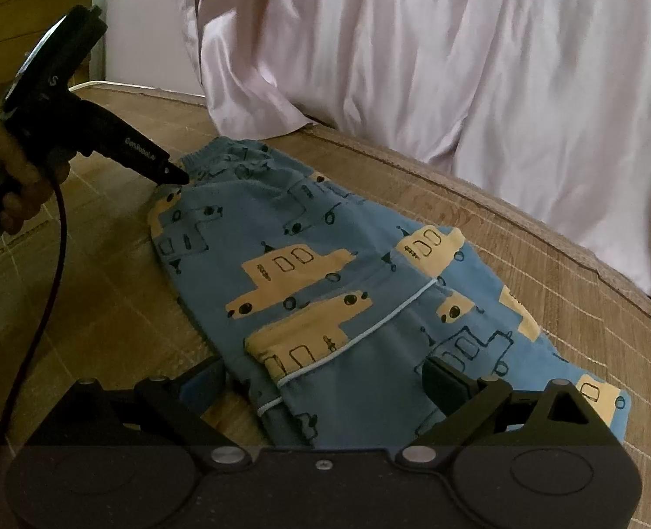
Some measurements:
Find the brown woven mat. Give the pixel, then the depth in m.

(102, 309), 0.166 metres

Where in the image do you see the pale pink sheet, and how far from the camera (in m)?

(451, 77), 0.376 metres

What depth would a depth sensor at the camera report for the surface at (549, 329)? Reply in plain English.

The surface at (549, 329) appears at a camera distance of 0.221 metres.

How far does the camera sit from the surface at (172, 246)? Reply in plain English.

The depth at the surface at (172, 246) is 0.218 metres.

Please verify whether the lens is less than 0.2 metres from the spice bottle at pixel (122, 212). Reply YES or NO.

No spice bottle in view, so I can't say.

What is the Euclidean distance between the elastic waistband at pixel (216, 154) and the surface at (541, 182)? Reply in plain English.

The actual distance between the elastic waistband at pixel (216, 154) and the surface at (541, 182) is close to 0.395 metres.

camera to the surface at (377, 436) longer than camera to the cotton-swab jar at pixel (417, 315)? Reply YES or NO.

This image doesn't seem to have a cotton-swab jar in it.

